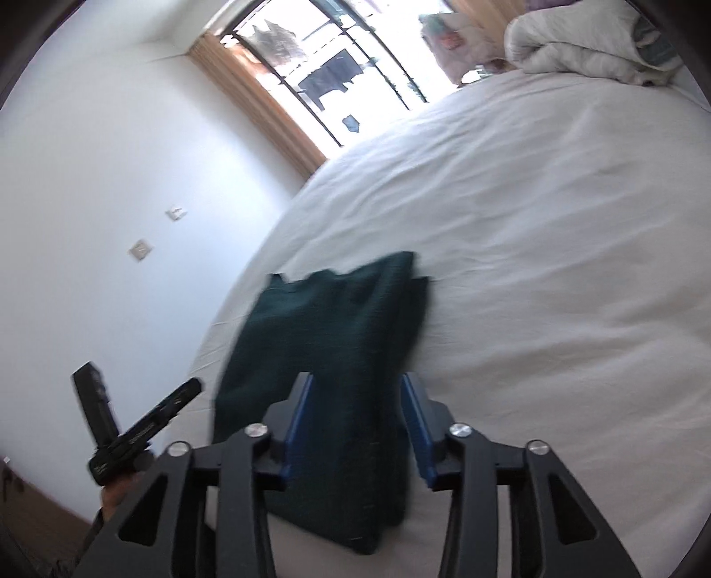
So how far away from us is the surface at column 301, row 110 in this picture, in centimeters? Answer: 242.7cm
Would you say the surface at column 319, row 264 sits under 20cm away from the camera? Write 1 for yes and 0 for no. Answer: 0
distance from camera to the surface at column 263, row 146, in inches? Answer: 88.5in
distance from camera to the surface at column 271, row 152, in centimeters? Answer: 234.0cm
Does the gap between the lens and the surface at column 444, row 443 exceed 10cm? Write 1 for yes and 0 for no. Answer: 0
